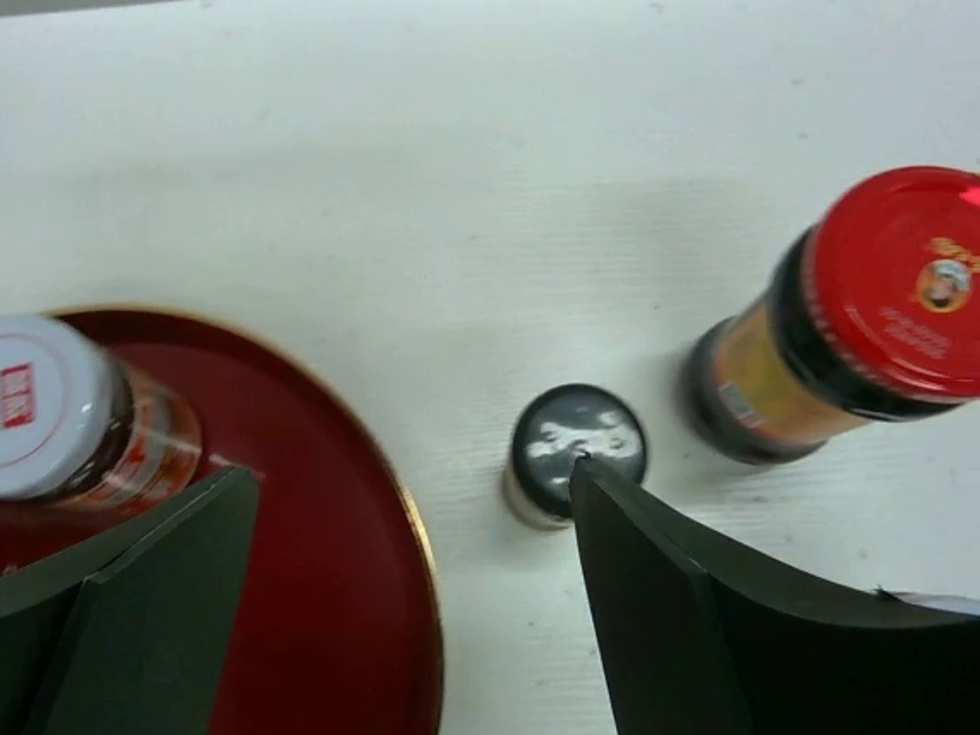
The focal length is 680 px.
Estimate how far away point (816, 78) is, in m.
0.350
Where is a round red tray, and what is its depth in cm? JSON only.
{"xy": [330, 694], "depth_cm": 27.9}
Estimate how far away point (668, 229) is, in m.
0.331
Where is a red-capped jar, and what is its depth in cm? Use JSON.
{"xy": [860, 334], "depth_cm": 17.6}
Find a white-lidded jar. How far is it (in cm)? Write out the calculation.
Pixel: (28, 411)
Edge pixels: (50, 500), (70, 328)
Apparent size = sqrt((70 - 50)**2 + (500 - 328)**2) = 173 px
Real size ~ 5.8 cm
Distance = focal length * real size / apparent size = 680 * 5.8 / 173 = 22.8 cm
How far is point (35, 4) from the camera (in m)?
0.395
